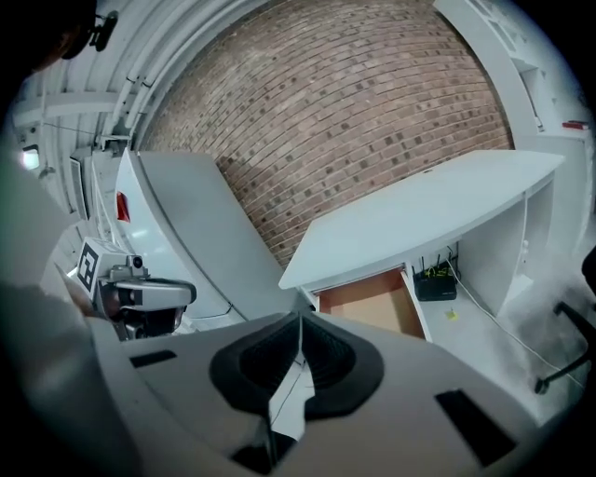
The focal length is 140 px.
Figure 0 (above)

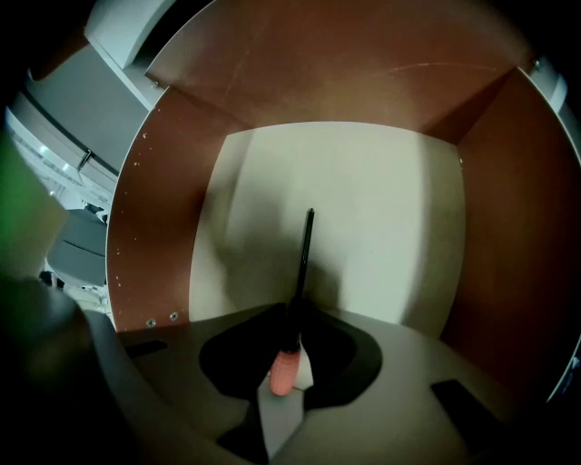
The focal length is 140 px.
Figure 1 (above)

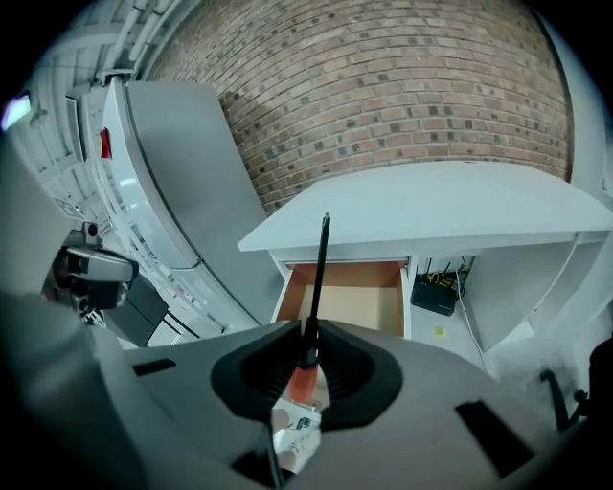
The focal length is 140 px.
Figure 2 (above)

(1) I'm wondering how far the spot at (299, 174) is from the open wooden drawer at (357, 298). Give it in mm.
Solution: Approximately 693 millimetres
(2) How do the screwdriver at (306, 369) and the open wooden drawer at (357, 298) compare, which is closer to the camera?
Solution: The screwdriver
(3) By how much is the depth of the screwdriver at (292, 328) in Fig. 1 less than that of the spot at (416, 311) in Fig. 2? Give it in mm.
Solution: 610 millimetres
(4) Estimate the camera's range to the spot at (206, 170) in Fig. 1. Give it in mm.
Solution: Approximately 142 millimetres
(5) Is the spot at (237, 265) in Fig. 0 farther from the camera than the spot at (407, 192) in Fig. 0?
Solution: Yes
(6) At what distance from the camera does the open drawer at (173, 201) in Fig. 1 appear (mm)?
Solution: Approximately 116 millimetres
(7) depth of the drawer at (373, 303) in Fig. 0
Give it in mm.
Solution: Approximately 438 millimetres
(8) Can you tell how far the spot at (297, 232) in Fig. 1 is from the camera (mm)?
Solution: Approximately 119 millimetres
